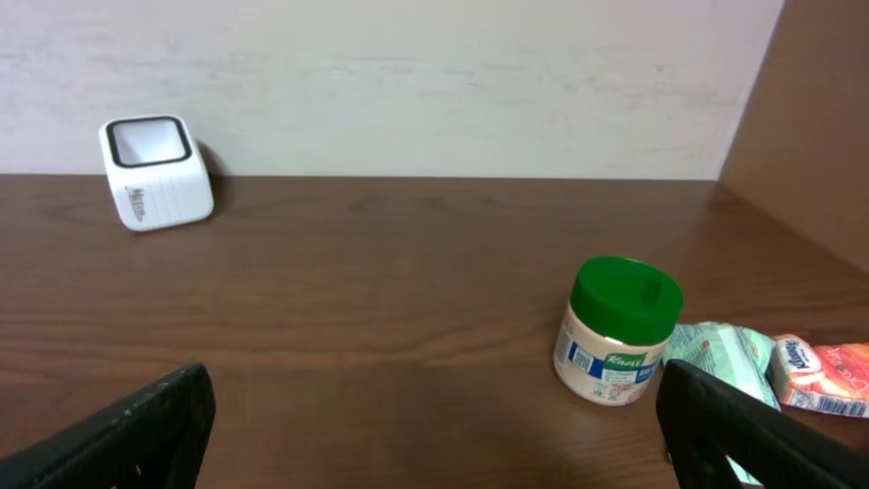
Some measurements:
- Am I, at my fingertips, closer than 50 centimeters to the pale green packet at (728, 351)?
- yes
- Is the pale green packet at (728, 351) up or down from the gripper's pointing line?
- down
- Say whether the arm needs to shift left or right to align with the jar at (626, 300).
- right
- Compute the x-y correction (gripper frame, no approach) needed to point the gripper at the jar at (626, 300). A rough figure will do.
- right by 12 centimeters, down by 7 centimeters
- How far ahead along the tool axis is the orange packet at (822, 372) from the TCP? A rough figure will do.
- 16 centimeters
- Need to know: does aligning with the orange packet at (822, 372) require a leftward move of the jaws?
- no
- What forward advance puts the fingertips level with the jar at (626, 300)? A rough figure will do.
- 15 centimeters
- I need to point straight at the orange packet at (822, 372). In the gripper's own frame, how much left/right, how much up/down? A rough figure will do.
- right by 26 centimeters, down by 13 centimeters
